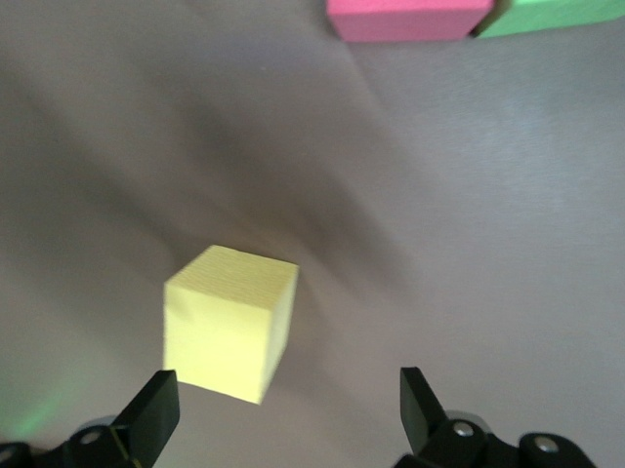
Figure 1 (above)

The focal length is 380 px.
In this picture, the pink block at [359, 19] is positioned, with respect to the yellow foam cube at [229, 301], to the right.
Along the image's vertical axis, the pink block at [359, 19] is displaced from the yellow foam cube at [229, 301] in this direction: up.
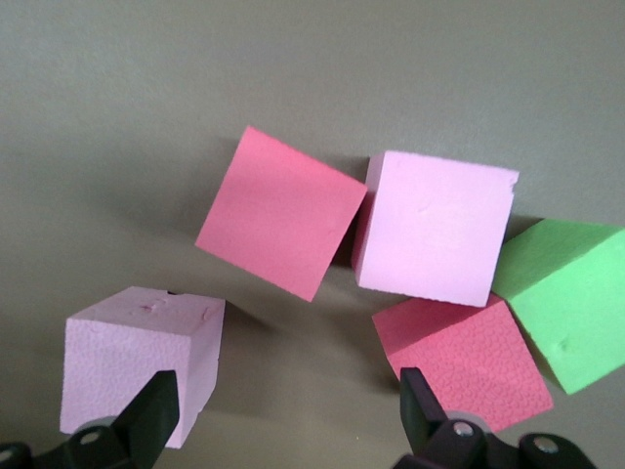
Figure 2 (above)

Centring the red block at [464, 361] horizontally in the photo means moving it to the left.
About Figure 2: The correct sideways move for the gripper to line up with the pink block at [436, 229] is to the right.
